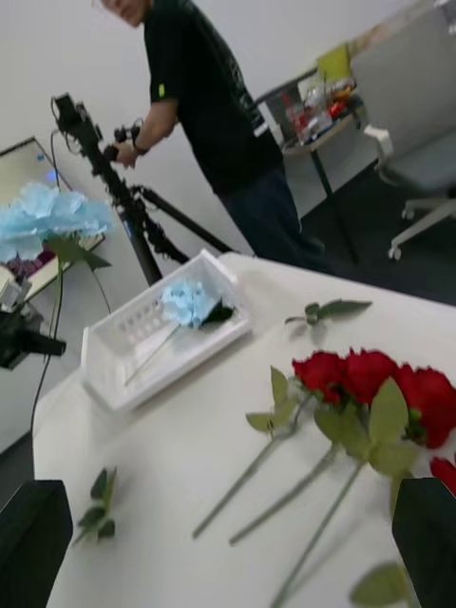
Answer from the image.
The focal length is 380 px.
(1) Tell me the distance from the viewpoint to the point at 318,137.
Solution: 5.8 ft
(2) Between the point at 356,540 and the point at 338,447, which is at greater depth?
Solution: the point at 338,447
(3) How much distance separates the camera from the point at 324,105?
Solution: 6.2 ft
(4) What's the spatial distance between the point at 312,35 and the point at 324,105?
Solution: 2.5 ft
